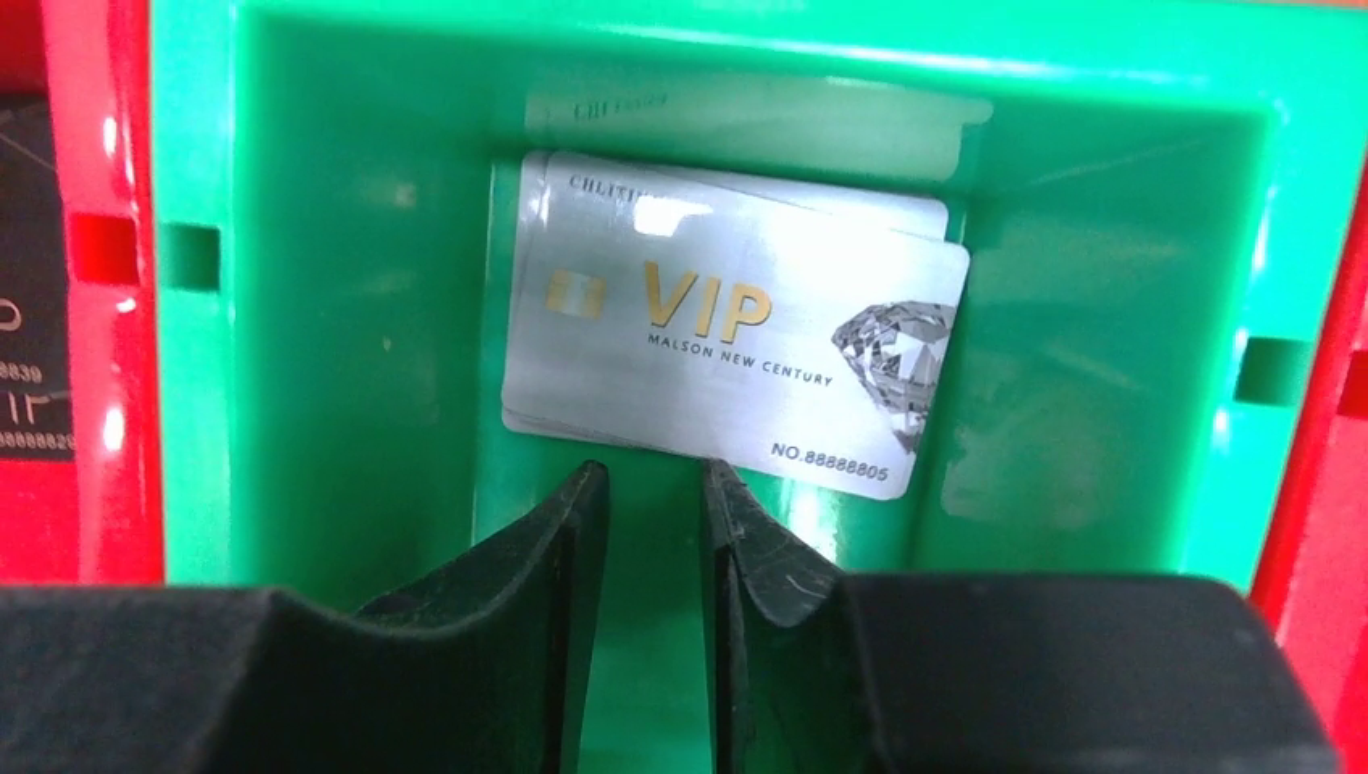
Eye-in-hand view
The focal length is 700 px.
> Moving the green bin at pixel 1133,136 horizontally to reach the card at pixel 733,321: right or left?
left
> Taking the card at pixel 733,321 as the reference, is the green bin at pixel 1133,136 closer or farther from the camera's point of view?
closer
> In this gripper camera view, is the card at pixel 733,321 narrow enough to fit between fingers that open to 0.02 metres?
no
